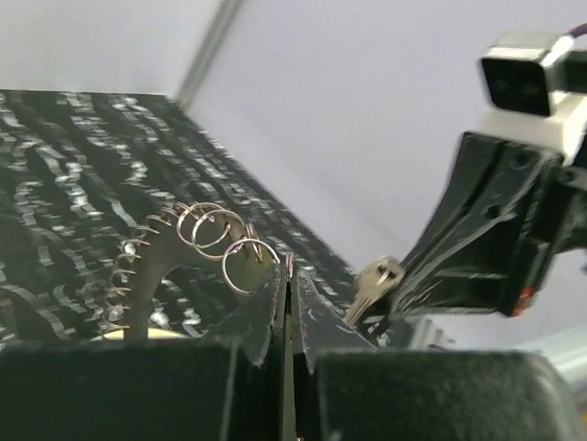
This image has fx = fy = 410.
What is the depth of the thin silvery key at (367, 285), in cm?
22.4
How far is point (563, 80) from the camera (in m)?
0.225
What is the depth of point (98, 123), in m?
0.697
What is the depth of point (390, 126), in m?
0.784
